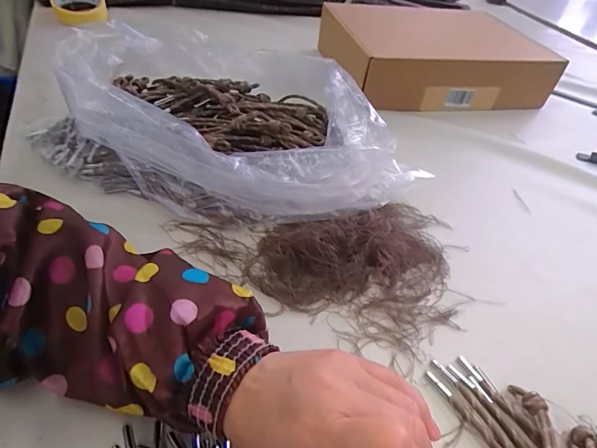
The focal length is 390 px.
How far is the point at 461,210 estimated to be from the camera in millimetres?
477

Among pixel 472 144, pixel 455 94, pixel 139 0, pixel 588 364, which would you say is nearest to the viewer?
pixel 588 364

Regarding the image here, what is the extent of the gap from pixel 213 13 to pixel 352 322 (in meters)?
0.83

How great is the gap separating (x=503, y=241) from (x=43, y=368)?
1.502ft

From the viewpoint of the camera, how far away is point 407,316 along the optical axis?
35.5 cm

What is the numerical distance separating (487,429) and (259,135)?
0.38 metres

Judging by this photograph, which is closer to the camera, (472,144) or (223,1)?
(472,144)

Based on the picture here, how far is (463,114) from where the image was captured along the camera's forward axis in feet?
2.09

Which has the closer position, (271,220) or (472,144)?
(271,220)

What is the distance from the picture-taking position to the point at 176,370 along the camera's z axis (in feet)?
0.72

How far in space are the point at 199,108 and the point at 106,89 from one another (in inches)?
4.52

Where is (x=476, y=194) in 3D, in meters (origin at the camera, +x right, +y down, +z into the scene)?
(0.233, -0.038, 0.503)

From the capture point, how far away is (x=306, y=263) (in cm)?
36.2

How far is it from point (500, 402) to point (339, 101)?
35.4 centimetres

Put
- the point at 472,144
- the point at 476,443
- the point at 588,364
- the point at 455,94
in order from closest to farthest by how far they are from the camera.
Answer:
1. the point at 476,443
2. the point at 588,364
3. the point at 472,144
4. the point at 455,94

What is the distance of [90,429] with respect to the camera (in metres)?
0.26

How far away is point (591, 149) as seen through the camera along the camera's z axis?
61.4 centimetres

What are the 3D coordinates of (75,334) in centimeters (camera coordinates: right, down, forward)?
(-15.2, 7.5, 26.3)

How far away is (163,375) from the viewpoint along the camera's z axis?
0.22 metres

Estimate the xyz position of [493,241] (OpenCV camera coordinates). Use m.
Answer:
(0.227, 0.020, 0.449)

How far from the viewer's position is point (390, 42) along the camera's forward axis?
88.0cm

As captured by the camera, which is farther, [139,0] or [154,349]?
[139,0]

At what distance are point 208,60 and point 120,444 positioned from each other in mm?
508
